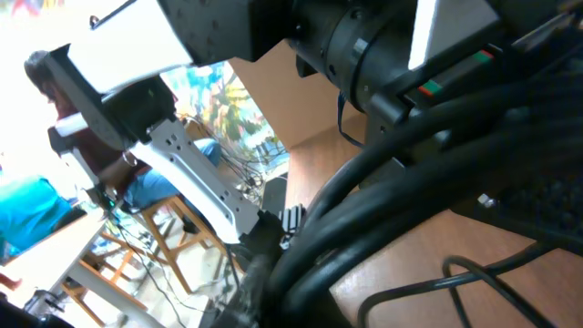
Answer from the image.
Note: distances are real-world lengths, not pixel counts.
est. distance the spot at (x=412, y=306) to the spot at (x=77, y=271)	1.53 metres
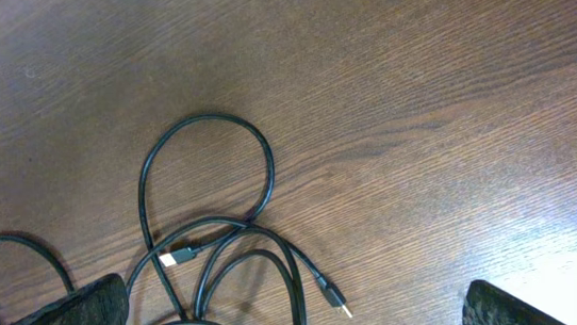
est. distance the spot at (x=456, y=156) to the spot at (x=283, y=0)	0.19 metres
